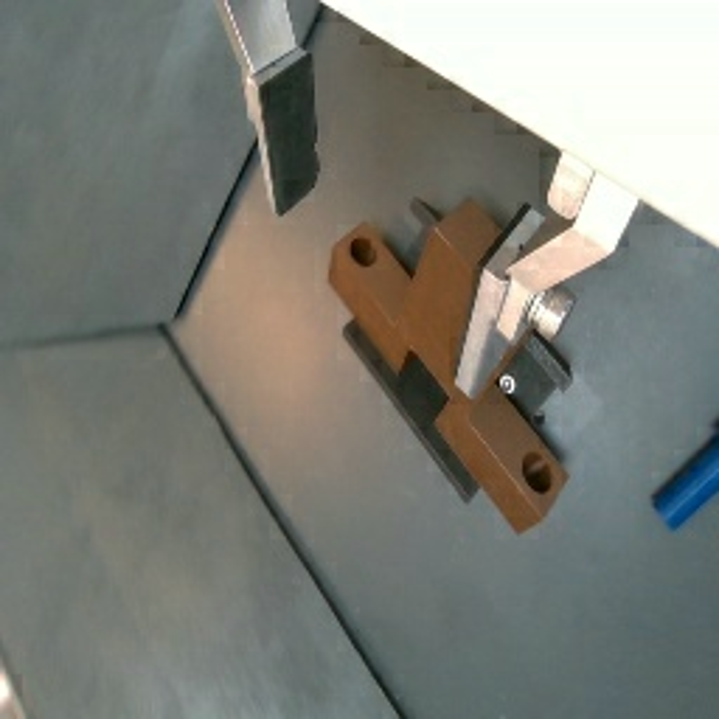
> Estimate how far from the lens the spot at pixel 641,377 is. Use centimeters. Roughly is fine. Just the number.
26
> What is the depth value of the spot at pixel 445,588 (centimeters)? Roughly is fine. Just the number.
33
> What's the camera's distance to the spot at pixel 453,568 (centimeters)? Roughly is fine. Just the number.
32
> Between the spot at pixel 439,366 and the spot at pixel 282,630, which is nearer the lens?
spot at pixel 439,366
